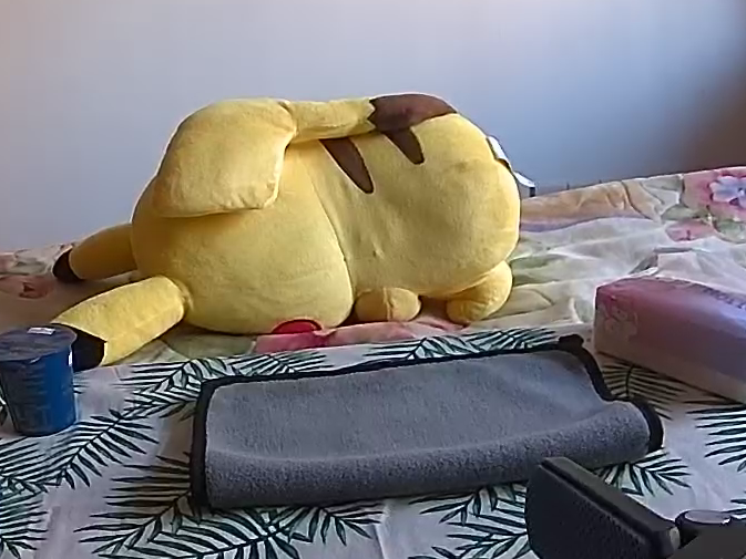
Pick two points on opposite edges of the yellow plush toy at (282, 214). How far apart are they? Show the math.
Physical size ≈ 20.6 cm
Edge pixels: (269, 100), (294, 319)
Size in pixels = √((294 - 269)² + (319 - 100)²) = 220 px
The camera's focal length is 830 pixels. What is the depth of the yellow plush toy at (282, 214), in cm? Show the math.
Distance = focal length · physical size / size in pixels = 830 · 20.6 / 220 = 77.7 cm
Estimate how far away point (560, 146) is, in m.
1.741
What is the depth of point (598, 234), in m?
0.947
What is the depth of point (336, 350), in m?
0.669
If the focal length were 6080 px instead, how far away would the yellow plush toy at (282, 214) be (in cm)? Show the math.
Distance = focal length · physical size / size in pixels = 6080 · 20.6 / 220 = 569.3 cm
